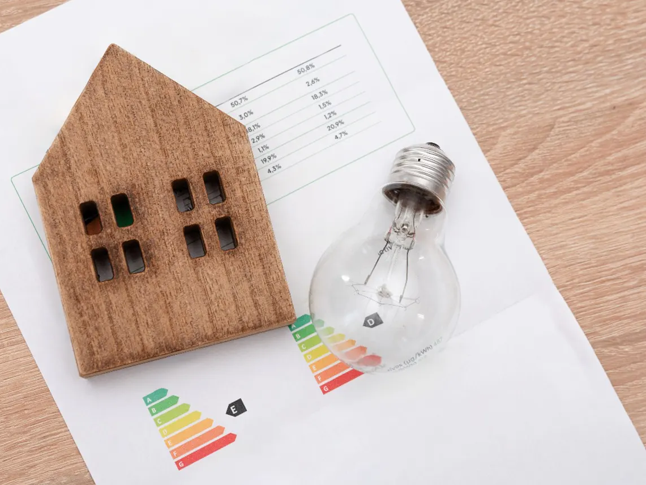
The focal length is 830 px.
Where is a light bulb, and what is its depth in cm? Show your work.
Pixel: (392, 272)
Opposite edges: (362, 369), (432, 143)
Span in the image = sqrt((432 - 362)^2 + (369 - 143)^2) = 237 px
True span ≈ 9.8 cm
Distance = focal length * true span / span in the image = 830 * 9.8 / 237 = 34.3 cm
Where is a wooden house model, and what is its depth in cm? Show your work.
Pixel: (157, 222)
Opposite edges: (112, 45), (187, 348)
Span in the image = sqrt((187 - 112)^2 + (348 - 45)^2) = 312 px
True span ≈ 12.8 cm
Distance = focal length * true span / span in the image = 830 * 12.8 / 312 = 34.1 cm
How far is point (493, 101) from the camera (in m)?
0.376
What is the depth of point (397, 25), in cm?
37.7
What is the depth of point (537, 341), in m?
0.369
